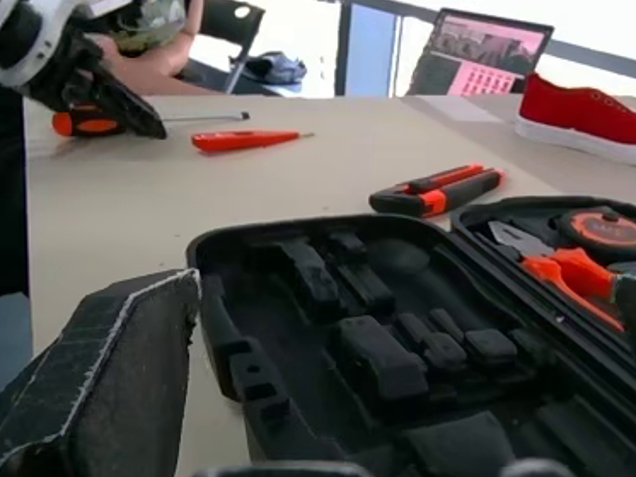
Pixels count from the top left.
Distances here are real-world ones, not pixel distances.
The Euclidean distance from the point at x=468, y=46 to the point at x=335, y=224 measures 89.0 cm.
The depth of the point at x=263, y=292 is 33.3 cm.
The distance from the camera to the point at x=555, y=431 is 24.0 cm.
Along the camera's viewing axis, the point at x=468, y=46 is 116.4 cm out.
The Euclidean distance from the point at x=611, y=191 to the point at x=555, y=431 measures 36.4 cm.
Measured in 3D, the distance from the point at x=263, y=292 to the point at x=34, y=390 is 27.1 cm.
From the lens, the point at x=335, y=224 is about 37.2 cm away.
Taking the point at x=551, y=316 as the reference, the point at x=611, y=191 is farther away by 26.1 cm.
